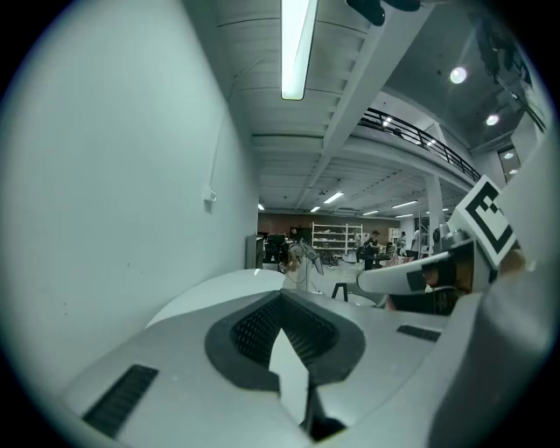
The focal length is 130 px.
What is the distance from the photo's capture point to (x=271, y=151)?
7.464 ft

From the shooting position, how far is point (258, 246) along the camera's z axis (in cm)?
205.3

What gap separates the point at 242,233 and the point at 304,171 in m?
2.18

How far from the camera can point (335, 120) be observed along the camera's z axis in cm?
124.7

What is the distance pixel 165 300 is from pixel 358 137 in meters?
2.77

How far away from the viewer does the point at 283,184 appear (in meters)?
3.75

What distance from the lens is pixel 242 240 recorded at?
171.4 cm

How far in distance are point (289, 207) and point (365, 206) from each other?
3.12m

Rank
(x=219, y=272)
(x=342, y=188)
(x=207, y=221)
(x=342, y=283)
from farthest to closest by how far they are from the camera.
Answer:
(x=342, y=188) > (x=342, y=283) > (x=219, y=272) > (x=207, y=221)

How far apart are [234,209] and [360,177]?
330.4 centimetres

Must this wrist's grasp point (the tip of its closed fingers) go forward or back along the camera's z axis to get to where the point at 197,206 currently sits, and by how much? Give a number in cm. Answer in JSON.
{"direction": "forward", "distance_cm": 60.6}

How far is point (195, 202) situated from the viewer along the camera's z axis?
0.69 meters

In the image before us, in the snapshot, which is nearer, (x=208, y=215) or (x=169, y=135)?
(x=169, y=135)

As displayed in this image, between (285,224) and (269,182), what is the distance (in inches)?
81.06

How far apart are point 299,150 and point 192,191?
1756mm

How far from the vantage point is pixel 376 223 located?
15.619ft

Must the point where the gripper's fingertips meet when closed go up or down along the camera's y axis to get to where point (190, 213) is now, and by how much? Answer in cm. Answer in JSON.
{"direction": "up", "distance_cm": 12.5}

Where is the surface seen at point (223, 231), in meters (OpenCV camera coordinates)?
(-0.483, 0.049, 1.109)

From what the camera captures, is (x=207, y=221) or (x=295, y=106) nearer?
(x=207, y=221)

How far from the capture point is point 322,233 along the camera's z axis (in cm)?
506.8

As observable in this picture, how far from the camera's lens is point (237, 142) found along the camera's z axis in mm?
1234

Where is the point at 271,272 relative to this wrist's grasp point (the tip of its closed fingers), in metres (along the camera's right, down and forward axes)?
(-0.069, 0.359, 1.015)

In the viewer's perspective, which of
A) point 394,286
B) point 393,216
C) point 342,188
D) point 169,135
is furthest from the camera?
point 393,216

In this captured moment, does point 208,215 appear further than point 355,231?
No

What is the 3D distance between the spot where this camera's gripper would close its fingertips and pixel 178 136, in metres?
0.77

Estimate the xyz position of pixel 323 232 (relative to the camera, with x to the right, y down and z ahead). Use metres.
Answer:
(1.765, 0.255, 5.063)

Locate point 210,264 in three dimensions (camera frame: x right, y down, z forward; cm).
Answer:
(-49.8, 28.4, 88.3)
